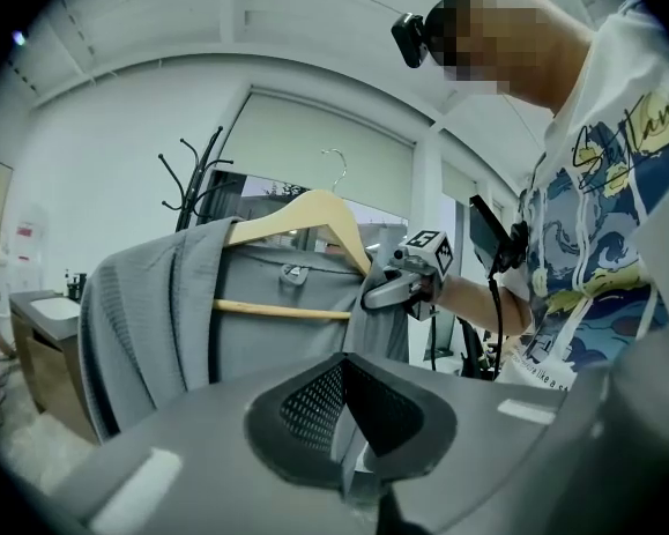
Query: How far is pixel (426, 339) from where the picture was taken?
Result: About 1167 mm.
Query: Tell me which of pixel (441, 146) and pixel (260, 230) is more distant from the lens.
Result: I think pixel (441, 146).
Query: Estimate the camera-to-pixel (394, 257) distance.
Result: The depth is 312 mm.
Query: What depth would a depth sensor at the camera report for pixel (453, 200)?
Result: Roughly 1668 mm.
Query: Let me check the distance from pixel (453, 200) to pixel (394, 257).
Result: It comes to 1982 mm.
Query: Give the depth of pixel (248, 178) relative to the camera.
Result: Close to 1129 mm.
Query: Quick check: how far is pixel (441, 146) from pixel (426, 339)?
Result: Somewhere around 1778 mm.
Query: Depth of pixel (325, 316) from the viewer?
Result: The camera is 214 mm from pixel (325, 316).
